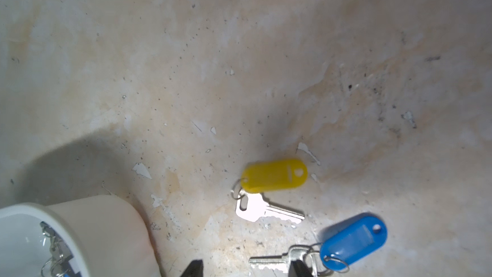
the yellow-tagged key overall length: 4.9 centimeters
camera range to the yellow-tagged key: 13.9 centimeters
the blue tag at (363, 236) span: 4.8 centimeters
